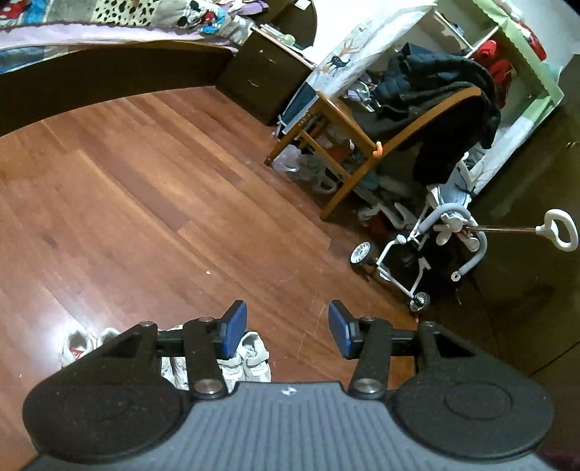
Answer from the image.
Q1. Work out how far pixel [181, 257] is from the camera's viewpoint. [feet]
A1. 2.2 feet

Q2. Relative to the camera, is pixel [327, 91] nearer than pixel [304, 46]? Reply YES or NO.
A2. YES

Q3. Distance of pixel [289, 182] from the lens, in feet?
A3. 4.3 feet

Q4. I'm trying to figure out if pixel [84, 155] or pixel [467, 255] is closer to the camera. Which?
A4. pixel [84, 155]

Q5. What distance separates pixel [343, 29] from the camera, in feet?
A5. 4.7 feet

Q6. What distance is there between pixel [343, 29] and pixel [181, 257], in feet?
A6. 6.0 feet

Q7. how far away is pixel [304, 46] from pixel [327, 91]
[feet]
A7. 2.0 feet

